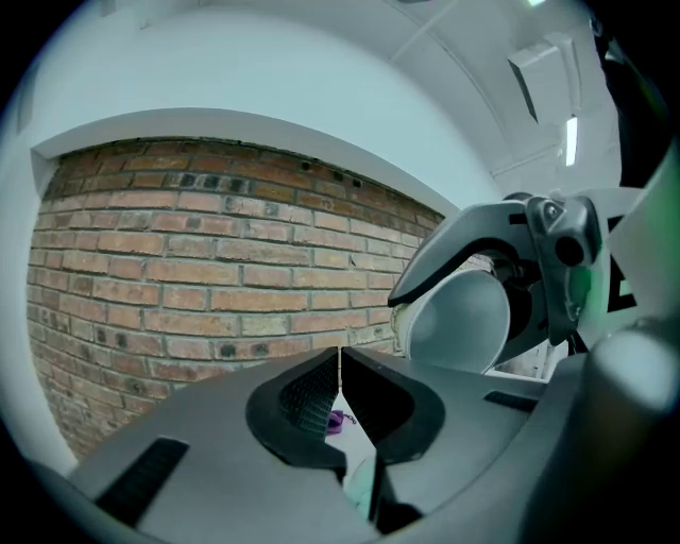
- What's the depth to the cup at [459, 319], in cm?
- 8.3 cm
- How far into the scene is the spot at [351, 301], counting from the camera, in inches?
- 18.6 in
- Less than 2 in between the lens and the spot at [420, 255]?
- No
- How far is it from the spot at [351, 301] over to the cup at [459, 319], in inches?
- 15.6 in
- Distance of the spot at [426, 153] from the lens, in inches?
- 22.4 in
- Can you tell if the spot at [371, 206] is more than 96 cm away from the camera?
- No
